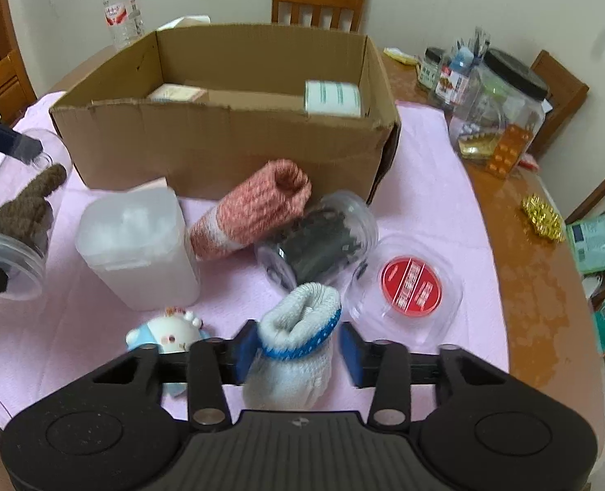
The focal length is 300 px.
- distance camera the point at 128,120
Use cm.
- 19 cm.
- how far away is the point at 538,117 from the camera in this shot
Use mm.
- 265 mm.
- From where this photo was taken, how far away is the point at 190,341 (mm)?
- 161 mm.
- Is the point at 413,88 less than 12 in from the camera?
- Nope.
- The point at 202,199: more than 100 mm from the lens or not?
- Yep.
